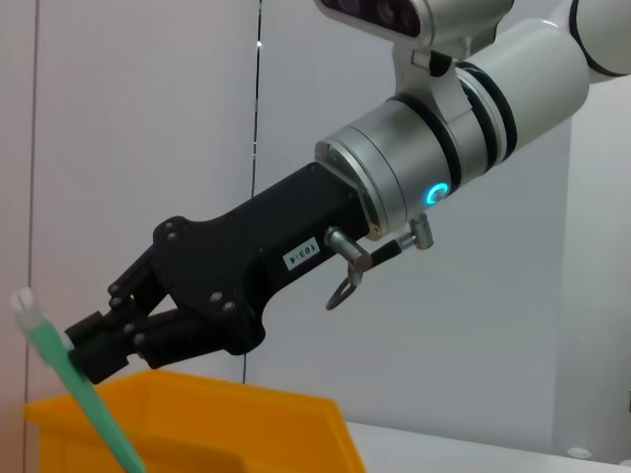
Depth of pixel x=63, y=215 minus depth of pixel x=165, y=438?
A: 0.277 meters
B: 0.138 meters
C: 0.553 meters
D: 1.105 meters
B
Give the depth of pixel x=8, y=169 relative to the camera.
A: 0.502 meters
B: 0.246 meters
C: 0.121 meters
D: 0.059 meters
A
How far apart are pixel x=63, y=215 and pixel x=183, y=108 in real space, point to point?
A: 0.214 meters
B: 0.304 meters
A
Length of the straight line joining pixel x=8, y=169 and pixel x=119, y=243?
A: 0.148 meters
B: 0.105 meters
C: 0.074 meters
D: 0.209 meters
A
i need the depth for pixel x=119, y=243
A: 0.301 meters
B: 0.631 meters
B
